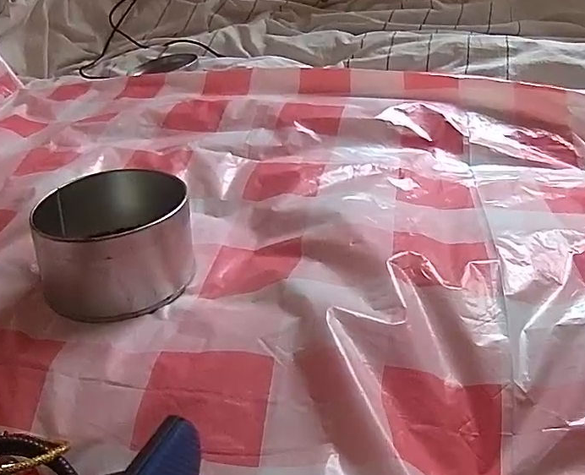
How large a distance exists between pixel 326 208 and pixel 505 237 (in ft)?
0.386

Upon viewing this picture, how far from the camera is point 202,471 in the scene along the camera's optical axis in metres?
0.192

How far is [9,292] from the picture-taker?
28.9cm

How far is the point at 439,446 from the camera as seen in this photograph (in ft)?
0.639

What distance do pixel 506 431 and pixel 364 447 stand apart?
6.5 cm

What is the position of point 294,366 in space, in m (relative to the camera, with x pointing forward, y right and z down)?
(0.228, 0.000, 0.057)

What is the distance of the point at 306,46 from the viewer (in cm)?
73.5

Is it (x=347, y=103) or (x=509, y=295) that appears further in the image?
(x=347, y=103)

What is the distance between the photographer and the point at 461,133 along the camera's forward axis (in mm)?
458

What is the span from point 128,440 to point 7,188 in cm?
27.6

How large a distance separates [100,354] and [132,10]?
0.757m

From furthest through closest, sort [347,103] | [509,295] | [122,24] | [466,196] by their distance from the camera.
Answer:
1. [122,24]
2. [347,103]
3. [466,196]
4. [509,295]

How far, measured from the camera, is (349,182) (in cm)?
38.1

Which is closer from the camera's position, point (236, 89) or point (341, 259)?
point (341, 259)

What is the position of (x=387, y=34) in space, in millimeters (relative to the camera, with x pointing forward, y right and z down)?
(727, 130, -305)

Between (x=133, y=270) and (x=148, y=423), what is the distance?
8.6cm

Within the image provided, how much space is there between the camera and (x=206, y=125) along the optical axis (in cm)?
48.0

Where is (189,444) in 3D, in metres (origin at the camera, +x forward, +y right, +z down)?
(0.109, -0.025, 0.045)

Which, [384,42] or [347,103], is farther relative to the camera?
[384,42]

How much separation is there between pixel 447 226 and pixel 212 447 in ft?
0.665

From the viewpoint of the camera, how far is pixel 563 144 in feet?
1.478

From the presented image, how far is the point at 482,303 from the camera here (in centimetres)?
24.9

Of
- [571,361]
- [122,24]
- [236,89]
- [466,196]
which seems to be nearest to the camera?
[571,361]
